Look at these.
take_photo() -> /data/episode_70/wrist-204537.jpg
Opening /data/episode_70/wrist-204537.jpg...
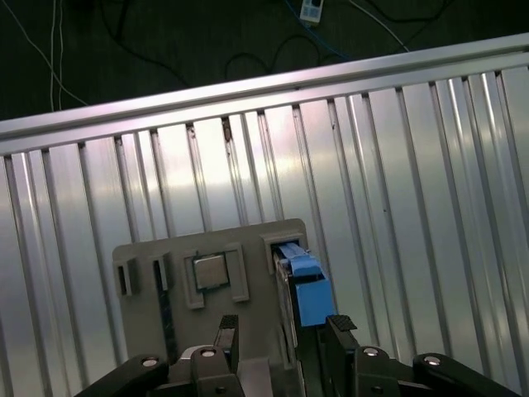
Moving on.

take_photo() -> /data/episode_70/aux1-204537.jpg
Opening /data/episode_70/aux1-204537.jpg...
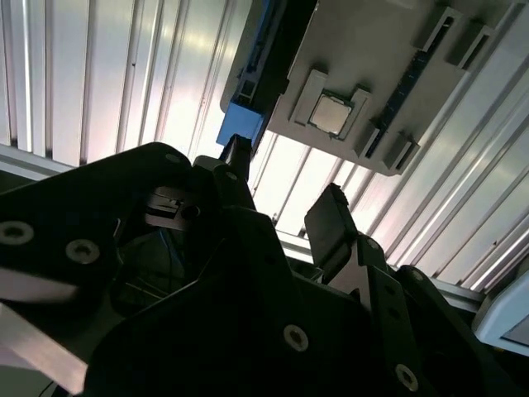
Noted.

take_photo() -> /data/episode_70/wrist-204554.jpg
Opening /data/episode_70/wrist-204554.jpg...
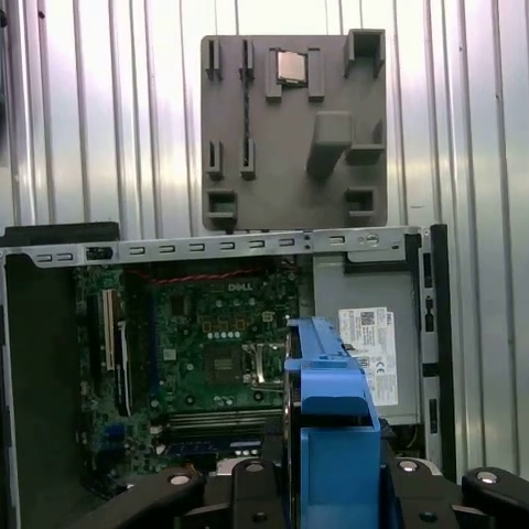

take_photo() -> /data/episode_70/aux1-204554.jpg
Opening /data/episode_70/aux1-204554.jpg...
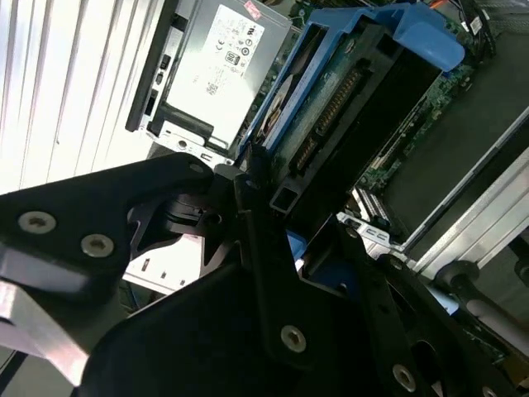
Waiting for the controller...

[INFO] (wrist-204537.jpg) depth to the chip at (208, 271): 13 inches.
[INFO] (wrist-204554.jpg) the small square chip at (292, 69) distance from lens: 19 inches.
